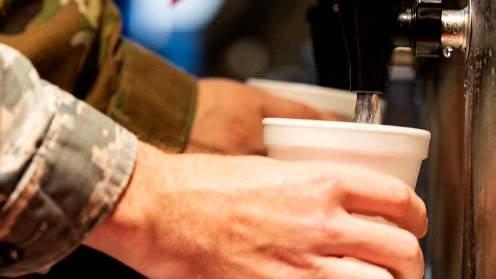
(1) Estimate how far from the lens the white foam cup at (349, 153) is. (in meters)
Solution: Estimated at 0.653 meters.
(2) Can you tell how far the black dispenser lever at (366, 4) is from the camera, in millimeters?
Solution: 699 millimeters.
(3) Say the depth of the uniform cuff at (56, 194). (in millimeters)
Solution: Roughly 614 millimeters.
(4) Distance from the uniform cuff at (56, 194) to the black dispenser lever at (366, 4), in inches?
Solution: Best guess: 7.5 inches.
